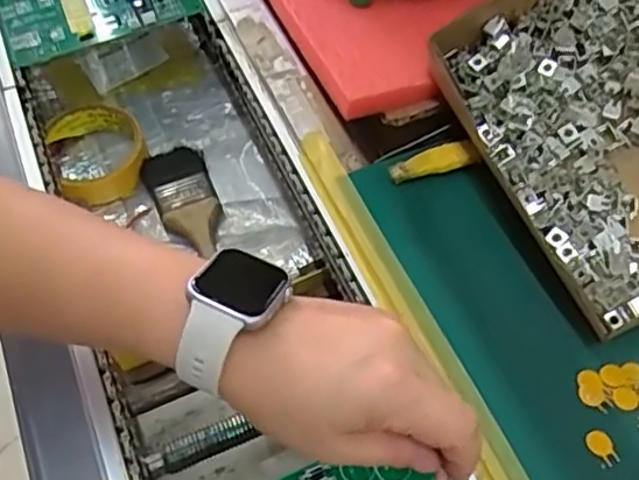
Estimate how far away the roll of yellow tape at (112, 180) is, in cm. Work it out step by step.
Endpoints: (45, 142), (146, 143)
True size ≈ 8.6 cm
Apparent size = √((146 - 45)² + (143 - 142)²) = 101 px
Focal length ≈ 680 px
Depth = focal length × true size / apparent size = 680 × 8.6 / 101 = 57.9 cm
